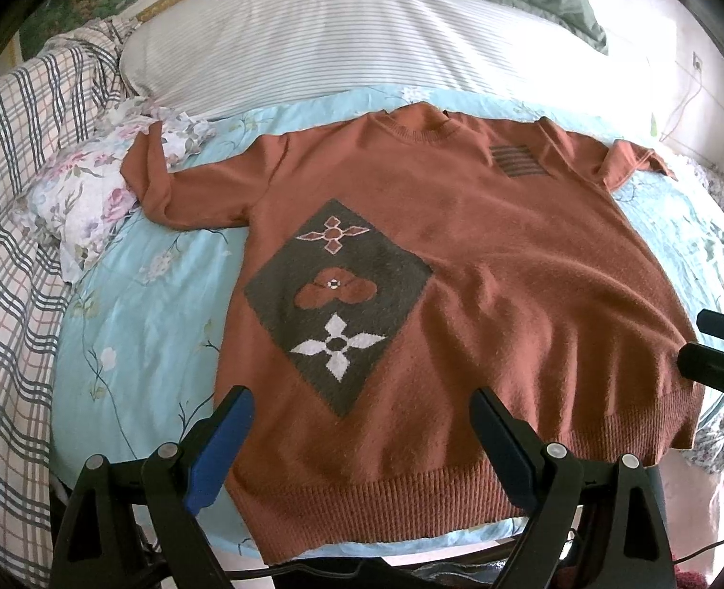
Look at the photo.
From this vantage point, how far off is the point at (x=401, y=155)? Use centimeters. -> 39.6 cm
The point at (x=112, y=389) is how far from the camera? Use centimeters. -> 21.6 cm
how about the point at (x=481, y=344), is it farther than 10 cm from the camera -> yep
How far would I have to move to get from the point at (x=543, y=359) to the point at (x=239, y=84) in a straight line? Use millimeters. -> 712 mm
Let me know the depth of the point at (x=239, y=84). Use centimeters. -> 48.6 cm
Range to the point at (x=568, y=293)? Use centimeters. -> 22.8 cm
